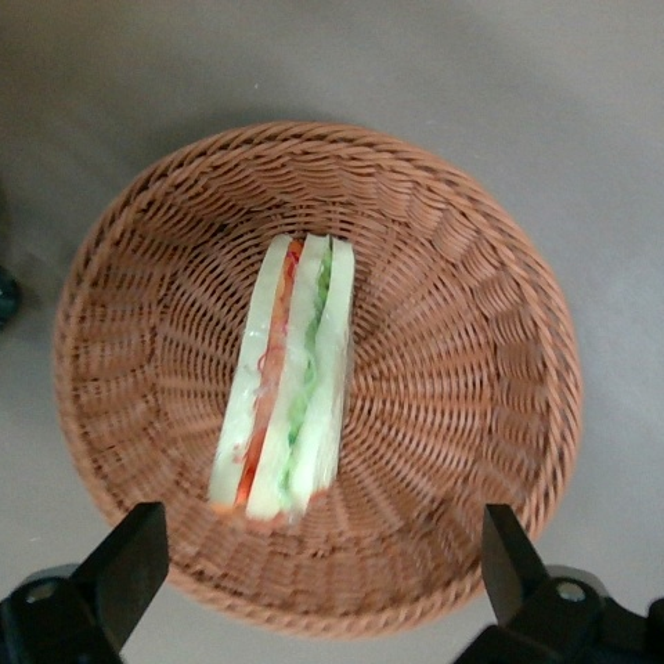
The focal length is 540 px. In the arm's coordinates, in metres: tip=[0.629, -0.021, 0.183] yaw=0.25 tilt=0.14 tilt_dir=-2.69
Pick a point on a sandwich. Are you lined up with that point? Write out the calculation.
Sandwich: pixel (277, 453)
Spot straight below the gripper: (383, 376)
Offset right in the image ≈ -0.036 m
Offset up in the image ≈ -0.009 m
Image right, in the arm's axes = (cos(yaw), sin(yaw)) = (cos(0.25), sin(0.25)) = (0.969, 0.247)
Image up, in the arm's axes = (-sin(yaw), cos(yaw)) = (-0.247, 0.969)
Move = offset right · image right + offset up · image up = -0.036 · (0.969, 0.247) + (-0.009) · (-0.247, 0.969) = (-0.033, -0.018) m
Target = tip + move = (0.629, -0.021) + (-0.033, -0.018) = (0.596, -0.039) m
Distance to move = √((-0.033)² + (-0.018)²) = 0.038 m
Lined up (within 0.02 m)? 0.038 ≥ 0.02, so no
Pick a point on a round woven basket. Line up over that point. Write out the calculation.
Round woven basket: pixel (462, 422)
Spot straight below the gripper: (383, 376)
Offset right in the image ≈ 0.046 m
Offset up in the image ≈ -0.028 m
Image right, in the arm's axes = (cos(yaw), sin(yaw)) = (cos(0.25), sin(0.25)) = (0.969, 0.247)
Image up, in the arm's axes = (-sin(yaw), cos(yaw)) = (-0.247, 0.969)
Move = offset right · image right + offset up · image up = 0.046 · (0.969, 0.247) + (-0.028) · (-0.247, 0.969) = (0.051, -0.016) m
Target = tip + move = (0.629, -0.021) + (0.051, -0.016) = (0.680, -0.037) m
Distance to move = √(0.051² + (-0.016)²) = 0.053 m
Lined up before moving (within 0.02 m)? 0.053 ≥ 0.02, so no
